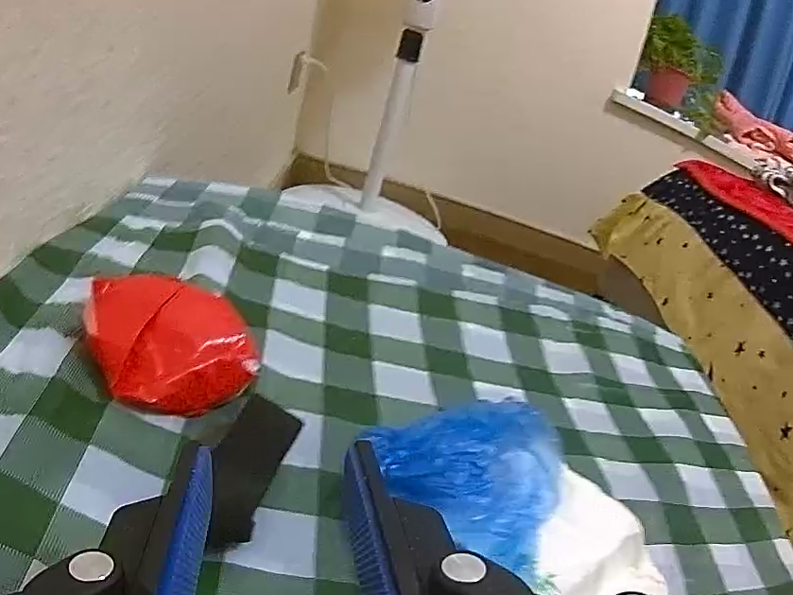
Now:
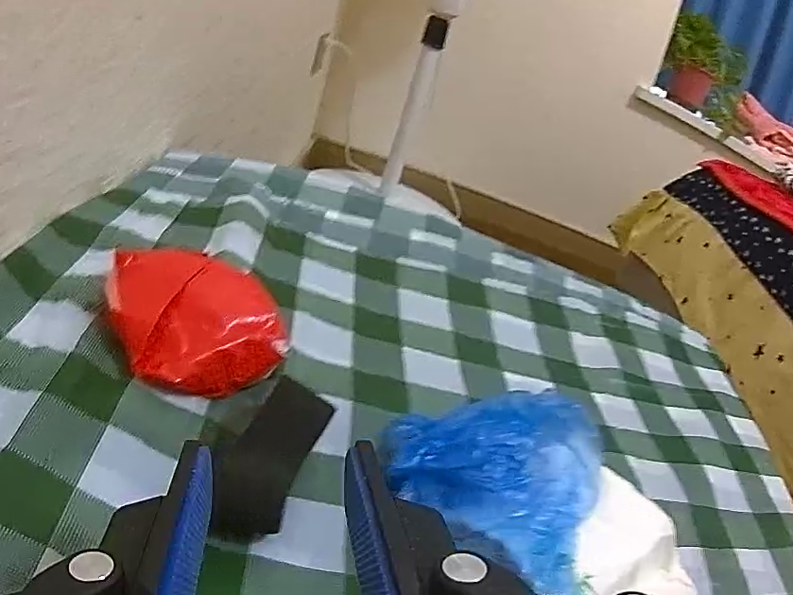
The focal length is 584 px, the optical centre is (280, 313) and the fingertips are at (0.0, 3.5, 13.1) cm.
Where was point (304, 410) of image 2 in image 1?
[275, 425]
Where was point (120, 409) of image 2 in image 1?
[100, 430]
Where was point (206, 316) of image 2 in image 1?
[179, 339]
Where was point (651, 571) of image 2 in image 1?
[619, 569]
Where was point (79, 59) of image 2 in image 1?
[54, 94]
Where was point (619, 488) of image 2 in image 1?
[584, 490]
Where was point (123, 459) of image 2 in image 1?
[105, 477]
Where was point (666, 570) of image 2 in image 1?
[636, 568]
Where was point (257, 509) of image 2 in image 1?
[229, 521]
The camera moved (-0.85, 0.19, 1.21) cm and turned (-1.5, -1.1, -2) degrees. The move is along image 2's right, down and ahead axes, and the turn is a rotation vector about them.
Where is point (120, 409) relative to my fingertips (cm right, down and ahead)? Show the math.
Match in image 1: (100, 430)
Lens distortion: too large to triangulate
Estimated depth ≈ 20.7 cm
Right of the camera ≈ -5.9 cm
Down from the camera ≈ 3.5 cm
From the fingertips = (right, down, depth) - fingertips = (-5.9, 3.5, 20.7) - (0.0, 3.5, 13.1) = (-5.9, 0.0, 7.6) cm
Between the fingers? no
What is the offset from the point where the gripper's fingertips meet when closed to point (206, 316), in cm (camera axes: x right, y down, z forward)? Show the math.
Match in image 1: (179, 339)
Lens distortion: small
With the camera's turn undone = (179, 339) rotated by (1.5, 1.1, 2) degrees = (190, 320)
Parallax in x = 190 - 206 = -16 px
Pixels from centre = 190 - 280 = -90 px
Depth = (focal length × move right - pixels from centre × move ahead) / parallax = (584 × (-0.85) - (-90) × 1.21) / (-16) = (-496.4 - (-108.9)) / (-16) = -387.5 / (-16) = 24.2 cm
Right of the camera = (x - centre x) × depth / focal length = (206 - 280) × 24.2 / 584 = -3.1 cm
Down from the camera = (y - centre y) × depth / focal length = (316 - 313) × 24.2 / 584 = 0.1 cm
From the fingertips = (right, down, depth) - fingertips = (-3.1, 0.1, 24.2) - (0.0, 3.5, 13.1) = (-3.1, -3.4, 11.1) cm
Between the fingers? no
